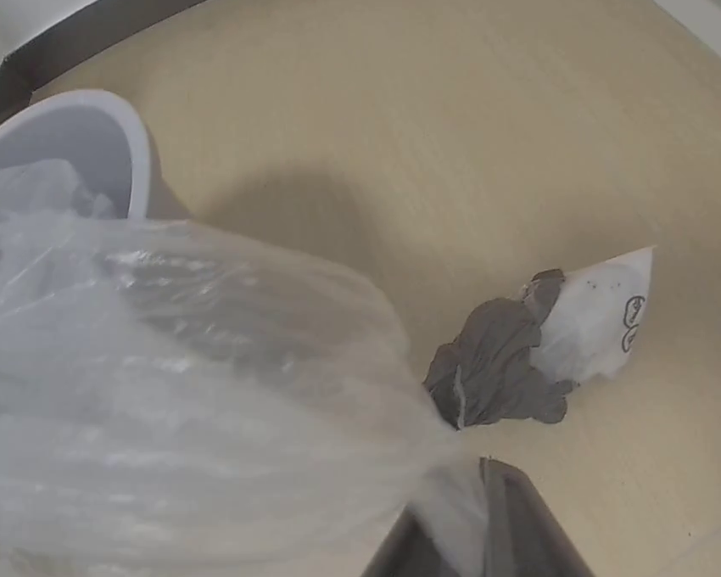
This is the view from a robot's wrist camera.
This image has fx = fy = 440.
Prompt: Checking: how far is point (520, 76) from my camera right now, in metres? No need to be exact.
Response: Roughly 0.46 m

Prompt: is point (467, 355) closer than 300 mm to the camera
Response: Yes

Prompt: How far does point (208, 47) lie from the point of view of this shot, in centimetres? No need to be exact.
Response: Roughly 64 cm

